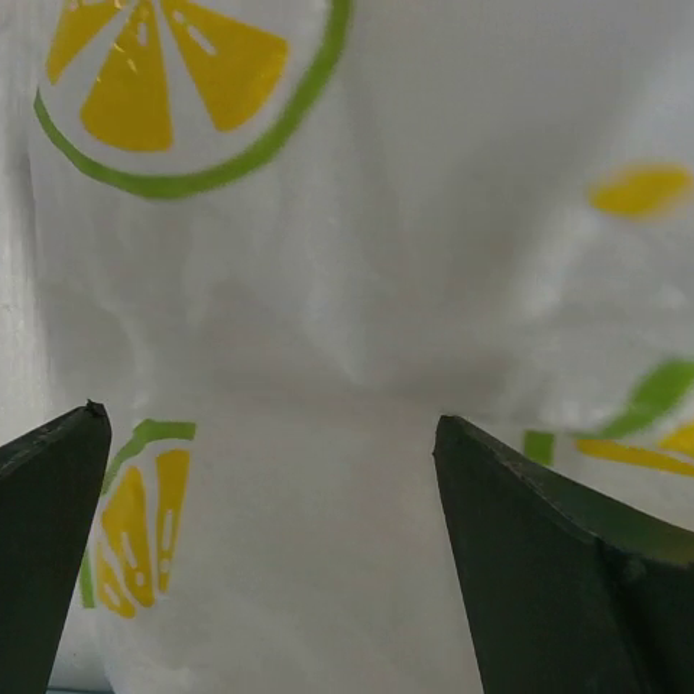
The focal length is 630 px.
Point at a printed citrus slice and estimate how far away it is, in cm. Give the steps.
Location: (184, 83)
Endpoints: (36, 99), (315, 99)
Span in the image = 315 - 36 = 279 px
Real span ≈ 6.7 cm
Distance = focal length * real span / span in the image = 630 * 6.7 / 279 = 15.1 cm
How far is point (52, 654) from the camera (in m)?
0.120
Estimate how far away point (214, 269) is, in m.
0.169
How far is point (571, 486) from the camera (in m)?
0.098
